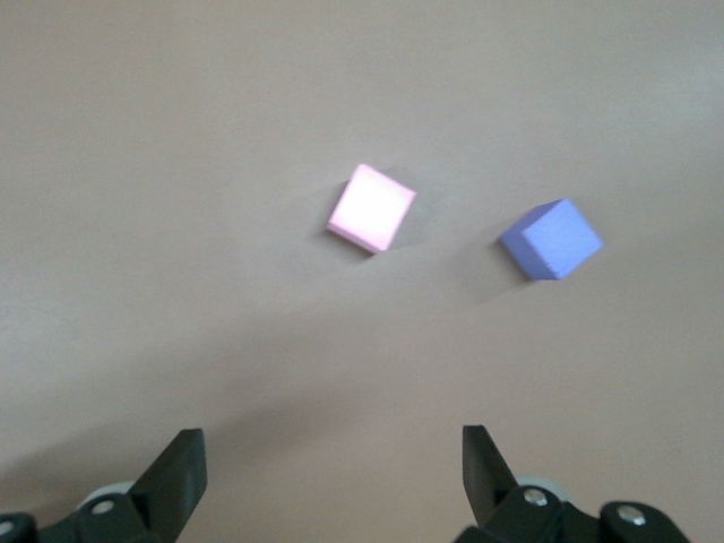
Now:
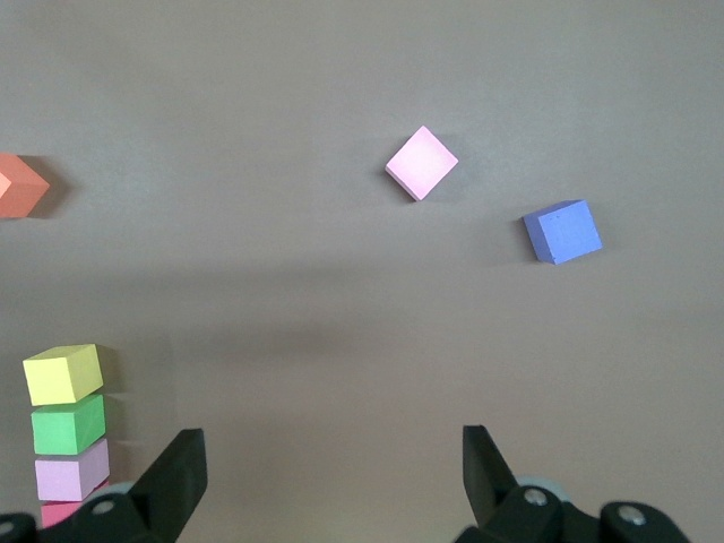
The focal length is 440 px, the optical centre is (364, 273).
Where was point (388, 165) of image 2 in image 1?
[332, 221]
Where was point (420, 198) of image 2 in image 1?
[380, 248]
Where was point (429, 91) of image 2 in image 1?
[352, 125]
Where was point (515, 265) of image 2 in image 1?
[508, 293]
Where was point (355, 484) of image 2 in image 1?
out of view
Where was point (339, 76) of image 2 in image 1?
[242, 134]
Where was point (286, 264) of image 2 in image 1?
[238, 377]
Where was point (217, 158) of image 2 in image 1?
[113, 271]
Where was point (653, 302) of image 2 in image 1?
[664, 289]
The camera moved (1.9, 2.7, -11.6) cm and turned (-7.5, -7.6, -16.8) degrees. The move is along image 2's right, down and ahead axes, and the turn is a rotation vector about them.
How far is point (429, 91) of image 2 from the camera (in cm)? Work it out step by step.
Same point in image 1: (352, 125)
Lens distortion: small
With the camera's turn undone = (352, 125) rotated by (7.5, 7.6, 16.8) degrees = (466, 68)
Disparity in x = 466 - 429 = 37 px
Pixels from centre = 466 - 364 = 102 px
Depth = (focal length × move right - pixels from centre × move ahead) / disparity = (440 × 1.9 - 102 × (-11.6)) / 37 = (836 - (-1183.2)) / 37 = 2019.2 / 37 = 54.6 cm
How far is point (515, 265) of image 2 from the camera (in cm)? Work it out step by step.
Same point in image 1: (508, 293)
Lens distortion: small
With the camera's turn undone = (508, 293) rotated by (7.5, 7.6, 16.8) degrees = (570, 287)
Disparity in x = 570 - 515 = 55 px
Pixels from centre = 570 - 364 = 206 px
Depth = (focal length × move right - pixels from centre × move ahead) / disparity = (440 × 1.9 - 206 × (-11.6)) / 55 = (836 - (-2389.6)) / 55 = 3225.6 / 55 = 58.6 cm
